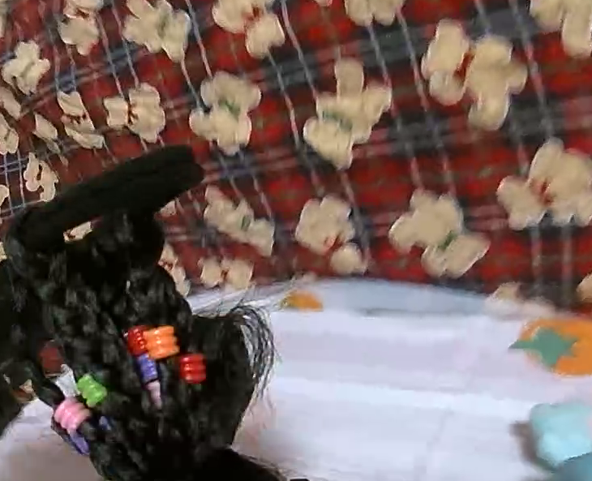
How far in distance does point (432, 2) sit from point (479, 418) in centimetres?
27.6

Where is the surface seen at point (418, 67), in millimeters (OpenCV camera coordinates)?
(90, -127, 338)

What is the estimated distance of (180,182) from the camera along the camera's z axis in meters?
0.095

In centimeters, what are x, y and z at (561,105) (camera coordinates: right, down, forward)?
(18.3, -10.2, 30.2)

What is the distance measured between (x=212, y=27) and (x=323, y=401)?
1.022ft

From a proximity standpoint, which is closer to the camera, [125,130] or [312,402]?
[312,402]

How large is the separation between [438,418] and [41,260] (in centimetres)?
25.8

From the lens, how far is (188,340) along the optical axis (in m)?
0.105

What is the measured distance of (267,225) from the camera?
0.466 metres

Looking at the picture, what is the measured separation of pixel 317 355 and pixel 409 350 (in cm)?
7.5

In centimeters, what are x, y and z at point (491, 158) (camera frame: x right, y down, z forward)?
(14.1, -6.5, 34.0)

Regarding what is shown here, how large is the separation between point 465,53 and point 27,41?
46.5 cm

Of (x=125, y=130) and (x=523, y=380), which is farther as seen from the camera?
(x=125, y=130)

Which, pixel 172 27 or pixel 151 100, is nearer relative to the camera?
pixel 172 27

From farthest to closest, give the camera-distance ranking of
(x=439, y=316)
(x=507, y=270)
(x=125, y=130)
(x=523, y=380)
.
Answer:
(x=125, y=130), (x=439, y=316), (x=507, y=270), (x=523, y=380)

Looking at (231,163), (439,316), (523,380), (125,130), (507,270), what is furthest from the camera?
(125,130)

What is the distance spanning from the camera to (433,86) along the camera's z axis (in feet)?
1.103

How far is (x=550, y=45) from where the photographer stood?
0.290 meters

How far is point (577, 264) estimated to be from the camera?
1.116ft

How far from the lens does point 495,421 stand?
0.878 feet

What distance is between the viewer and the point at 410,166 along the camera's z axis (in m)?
0.371

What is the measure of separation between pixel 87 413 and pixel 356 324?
0.354 metres

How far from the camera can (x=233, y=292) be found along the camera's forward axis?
54.1 cm
